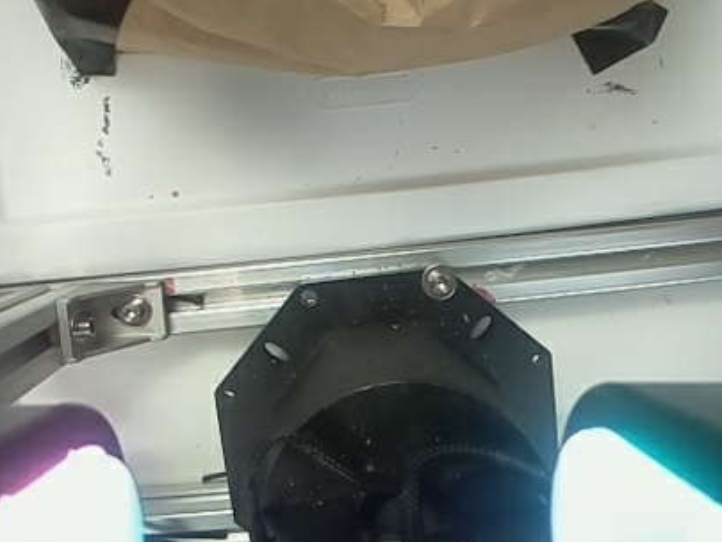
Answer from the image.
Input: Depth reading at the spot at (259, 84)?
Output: The depth is 27.0 centimetres.
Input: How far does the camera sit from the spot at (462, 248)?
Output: Depth: 28.3 centimetres.
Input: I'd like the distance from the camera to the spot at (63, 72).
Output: Looks like 26.5 centimetres.
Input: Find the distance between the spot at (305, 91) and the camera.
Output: That's 27.2 centimetres.
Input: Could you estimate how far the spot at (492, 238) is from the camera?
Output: 28.6 centimetres or so.
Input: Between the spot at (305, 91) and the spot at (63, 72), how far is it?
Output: That's roughly 11.7 centimetres.
